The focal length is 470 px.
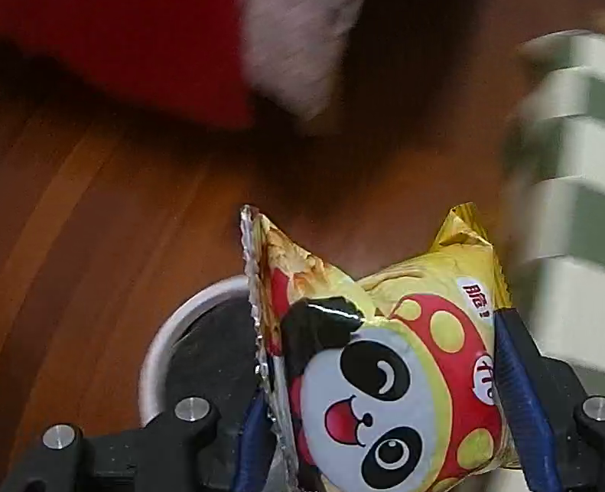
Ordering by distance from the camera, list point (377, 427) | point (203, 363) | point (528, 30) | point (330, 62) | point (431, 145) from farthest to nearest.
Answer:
point (528, 30) > point (431, 145) > point (330, 62) > point (203, 363) > point (377, 427)

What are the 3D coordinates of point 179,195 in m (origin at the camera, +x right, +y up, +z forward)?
(-0.254, 0.097, 0.934)

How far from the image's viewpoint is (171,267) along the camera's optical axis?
33.92 inches

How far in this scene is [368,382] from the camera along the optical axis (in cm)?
9.1

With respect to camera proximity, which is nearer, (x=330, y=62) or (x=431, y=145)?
(x=330, y=62)

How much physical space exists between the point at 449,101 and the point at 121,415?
0.914 meters

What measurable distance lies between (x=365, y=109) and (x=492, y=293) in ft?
3.013

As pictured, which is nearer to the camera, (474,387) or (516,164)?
(474,387)

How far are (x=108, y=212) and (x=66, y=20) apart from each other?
1.389 feet

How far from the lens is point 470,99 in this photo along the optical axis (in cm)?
95.4

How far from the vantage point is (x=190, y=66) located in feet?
2.624

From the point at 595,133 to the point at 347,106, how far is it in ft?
2.244

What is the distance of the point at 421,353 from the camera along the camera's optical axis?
3.76 inches

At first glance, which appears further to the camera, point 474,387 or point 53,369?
point 53,369

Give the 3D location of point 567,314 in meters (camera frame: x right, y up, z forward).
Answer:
(0.180, -0.052, 0.286)

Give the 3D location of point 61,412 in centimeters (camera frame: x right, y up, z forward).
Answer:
(-45.8, -31.2, 75.3)

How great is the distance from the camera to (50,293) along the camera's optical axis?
2.862 ft

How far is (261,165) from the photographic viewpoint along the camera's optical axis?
3.086ft

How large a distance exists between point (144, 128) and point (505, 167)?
32.72 inches

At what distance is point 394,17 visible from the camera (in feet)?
3.674

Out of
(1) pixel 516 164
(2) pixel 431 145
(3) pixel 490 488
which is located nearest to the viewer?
(3) pixel 490 488

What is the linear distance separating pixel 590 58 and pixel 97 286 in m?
0.893

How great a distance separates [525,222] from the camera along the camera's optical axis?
0.371 meters
